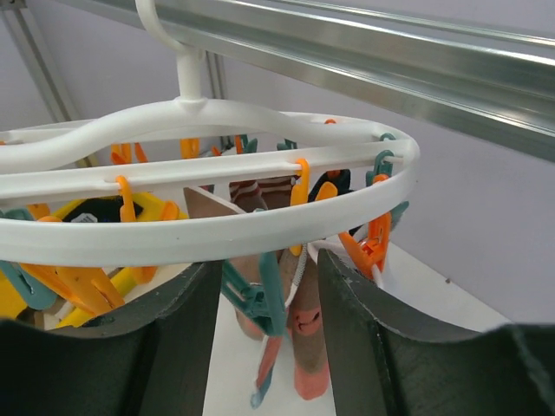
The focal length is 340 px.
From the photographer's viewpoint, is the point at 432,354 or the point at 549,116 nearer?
the point at 432,354

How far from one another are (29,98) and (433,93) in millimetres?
729

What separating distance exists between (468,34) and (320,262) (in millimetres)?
95

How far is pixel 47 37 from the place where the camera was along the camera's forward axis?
57.0 cm

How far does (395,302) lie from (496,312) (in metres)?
0.604

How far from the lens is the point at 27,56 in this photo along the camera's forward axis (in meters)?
0.565

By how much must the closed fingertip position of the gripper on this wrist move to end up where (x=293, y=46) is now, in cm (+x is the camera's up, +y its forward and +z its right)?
(9.3, 0.0, 1.1)

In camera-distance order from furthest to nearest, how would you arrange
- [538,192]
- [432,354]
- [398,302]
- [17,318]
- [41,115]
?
[41,115] > [17,318] > [538,192] > [398,302] > [432,354]

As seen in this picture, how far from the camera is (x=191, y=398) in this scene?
9.8 cm

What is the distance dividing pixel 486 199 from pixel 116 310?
20.72 inches

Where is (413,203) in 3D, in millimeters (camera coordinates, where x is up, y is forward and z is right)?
(13, 594, 238)

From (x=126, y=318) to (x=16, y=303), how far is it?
69.7 centimetres

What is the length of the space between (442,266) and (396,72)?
571mm

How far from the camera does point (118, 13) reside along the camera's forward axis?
0.242m

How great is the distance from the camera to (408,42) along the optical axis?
11.8 cm

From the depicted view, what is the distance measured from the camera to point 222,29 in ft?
0.579

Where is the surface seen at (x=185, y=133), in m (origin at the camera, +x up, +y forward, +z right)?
(0.060, 0.262, -0.071)

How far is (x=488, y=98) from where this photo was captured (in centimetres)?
10.8

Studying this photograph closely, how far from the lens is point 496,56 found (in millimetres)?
103

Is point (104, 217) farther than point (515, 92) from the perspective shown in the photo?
Yes

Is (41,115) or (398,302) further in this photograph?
(41,115)

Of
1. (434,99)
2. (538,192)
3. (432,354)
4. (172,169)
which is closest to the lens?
(432,354)

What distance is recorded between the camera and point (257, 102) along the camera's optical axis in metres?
0.774

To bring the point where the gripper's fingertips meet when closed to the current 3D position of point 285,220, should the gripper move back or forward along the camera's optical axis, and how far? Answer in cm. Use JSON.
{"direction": "back", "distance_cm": 2.0}

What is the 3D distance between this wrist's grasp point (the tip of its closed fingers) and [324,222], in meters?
0.030

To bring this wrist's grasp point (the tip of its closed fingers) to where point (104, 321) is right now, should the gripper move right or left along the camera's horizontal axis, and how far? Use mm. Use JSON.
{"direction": "left", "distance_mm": 35}

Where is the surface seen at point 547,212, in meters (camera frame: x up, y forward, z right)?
(-0.002, 0.430, 0.346)
